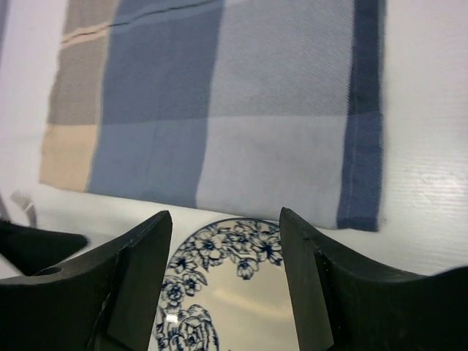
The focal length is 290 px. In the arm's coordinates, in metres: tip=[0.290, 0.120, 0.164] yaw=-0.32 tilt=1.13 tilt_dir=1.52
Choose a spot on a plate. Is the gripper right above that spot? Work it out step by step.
Plate: at (224, 300)
Going straight down, the gripper lands at: (305, 221)
Gap right in the image ≈ -0.089 m
Gap up in the image ≈ -0.078 m
Image right, in the arm's axes = (cos(yaw), sin(yaw)) = (cos(-0.32), sin(-0.32)) = (0.949, -0.315)
Image up, in the arm's axes = (-sin(yaw), cos(yaw)) = (0.315, 0.949)
Move = gap right × image right + gap up × image up = -0.089 × (0.949, -0.315) + (-0.078) × (0.315, 0.949) = (-0.109, -0.046) m
Target = tip + move = (0.290, 0.120) + (-0.109, -0.046) = (0.181, 0.074) m
Distance to move = √((-0.109)² + (-0.046)²) = 0.118 m
Lined up (within 0.02 m)? 0.118 ≥ 0.02, so no
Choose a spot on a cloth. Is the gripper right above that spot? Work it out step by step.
Cloth: at (229, 106)
Going straight down, the gripper lands at: (305, 221)
Gap right in the image ≈ -0.077 m
Gap up in the image ≈ 0.129 m
Image right, in the arm's axes = (cos(yaw), sin(yaw)) = (cos(-0.32), sin(-0.32)) = (0.949, -0.315)
Image up, in the arm's axes = (-sin(yaw), cos(yaw)) = (0.315, 0.949)
Move = gap right × image right + gap up × image up = -0.077 × (0.949, -0.315) + 0.129 × (0.315, 0.949) = (-0.032, 0.147) m
Target = tip + move = (0.290, 0.120) + (-0.032, 0.147) = (0.258, 0.267) m
Distance to move = √((-0.032)² + 0.147²) = 0.150 m
Lined up (within 0.02 m)? 0.150 ≥ 0.02, so no
